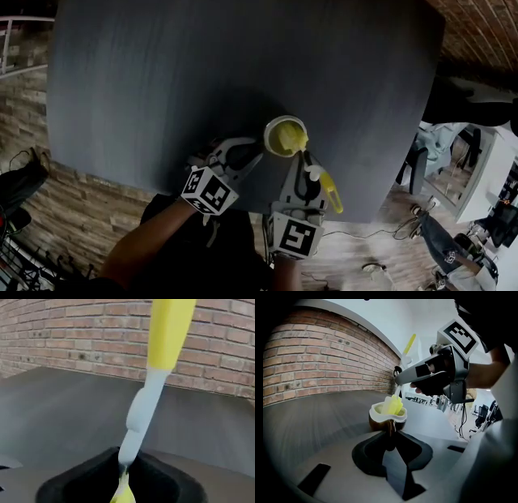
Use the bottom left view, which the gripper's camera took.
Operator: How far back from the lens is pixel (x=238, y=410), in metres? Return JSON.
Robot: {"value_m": 0.425}
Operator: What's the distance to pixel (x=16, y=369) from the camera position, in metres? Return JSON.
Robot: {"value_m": 0.938}
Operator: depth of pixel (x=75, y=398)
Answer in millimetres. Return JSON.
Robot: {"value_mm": 464}
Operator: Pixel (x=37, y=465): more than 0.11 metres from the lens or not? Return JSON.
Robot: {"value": true}
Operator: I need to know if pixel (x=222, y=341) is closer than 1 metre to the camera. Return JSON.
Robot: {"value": true}
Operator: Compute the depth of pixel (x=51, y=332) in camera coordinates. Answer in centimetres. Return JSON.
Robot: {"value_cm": 67.9}
